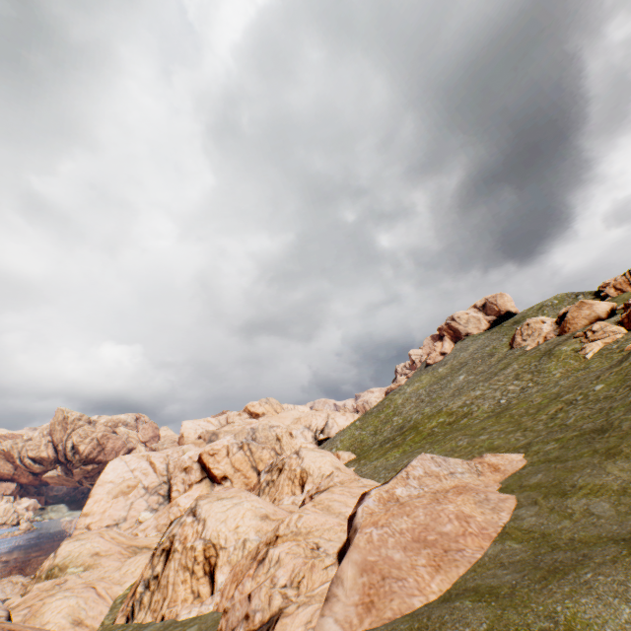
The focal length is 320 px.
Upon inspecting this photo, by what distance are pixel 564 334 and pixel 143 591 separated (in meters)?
72.2

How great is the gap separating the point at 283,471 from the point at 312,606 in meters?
28.1

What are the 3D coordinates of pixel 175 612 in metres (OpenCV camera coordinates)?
(-8.02, 16.97, 18.02)

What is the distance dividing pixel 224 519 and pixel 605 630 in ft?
73.7

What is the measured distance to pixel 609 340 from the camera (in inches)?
1806

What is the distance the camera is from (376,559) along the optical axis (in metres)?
9.22

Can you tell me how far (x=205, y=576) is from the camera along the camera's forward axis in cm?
1914

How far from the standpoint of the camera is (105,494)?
2854 inches

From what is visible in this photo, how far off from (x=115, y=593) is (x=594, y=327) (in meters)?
66.0

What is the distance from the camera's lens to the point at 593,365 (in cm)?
3919

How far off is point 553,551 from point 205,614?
17323 millimetres

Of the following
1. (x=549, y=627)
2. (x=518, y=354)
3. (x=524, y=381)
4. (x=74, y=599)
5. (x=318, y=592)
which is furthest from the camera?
(x=518, y=354)

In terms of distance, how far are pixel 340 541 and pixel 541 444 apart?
13.8 meters

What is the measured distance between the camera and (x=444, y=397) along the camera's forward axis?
224 feet

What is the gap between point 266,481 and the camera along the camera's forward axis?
37.6 m

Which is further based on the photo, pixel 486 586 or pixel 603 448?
pixel 603 448

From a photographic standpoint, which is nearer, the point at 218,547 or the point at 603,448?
the point at 603,448

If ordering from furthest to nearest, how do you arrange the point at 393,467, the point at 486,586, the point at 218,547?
the point at 393,467 → the point at 218,547 → the point at 486,586

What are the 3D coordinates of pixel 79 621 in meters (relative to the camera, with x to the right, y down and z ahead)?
(-16.03, 20.79, 21.42)

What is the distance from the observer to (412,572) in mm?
8836

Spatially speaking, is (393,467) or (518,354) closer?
(393,467)

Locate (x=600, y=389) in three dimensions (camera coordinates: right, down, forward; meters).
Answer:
(22.07, 5.75, 24.39)

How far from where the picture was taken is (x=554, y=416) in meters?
24.8
